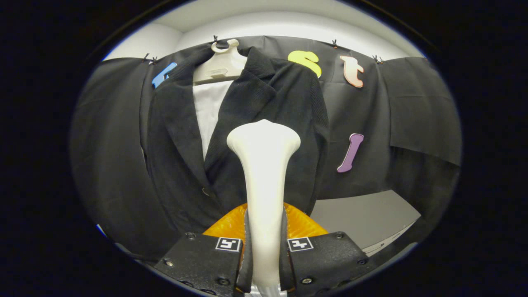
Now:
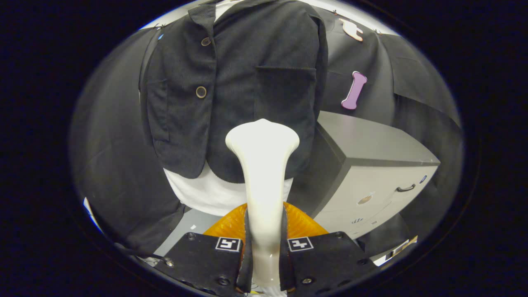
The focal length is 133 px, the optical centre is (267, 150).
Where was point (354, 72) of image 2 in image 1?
[351, 136]
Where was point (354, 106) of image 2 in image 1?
[349, 168]
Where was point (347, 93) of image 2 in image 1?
[343, 158]
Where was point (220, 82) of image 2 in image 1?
hidden
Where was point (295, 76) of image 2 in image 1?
hidden
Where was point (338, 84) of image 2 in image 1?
[336, 149]
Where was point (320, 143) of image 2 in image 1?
hidden
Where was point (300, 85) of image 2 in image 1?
hidden
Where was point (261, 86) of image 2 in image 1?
hidden
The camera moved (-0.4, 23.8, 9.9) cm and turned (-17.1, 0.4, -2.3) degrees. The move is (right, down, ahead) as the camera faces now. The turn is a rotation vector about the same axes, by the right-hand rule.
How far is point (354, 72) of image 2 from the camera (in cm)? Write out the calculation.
In image 1: (351, 136)
Lens distortion: too large to triangulate
Depth ≈ 53.1 cm
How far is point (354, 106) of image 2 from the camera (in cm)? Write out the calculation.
In image 1: (349, 168)
Lens distortion: too large to triangulate
Depth ≈ 68.9 cm
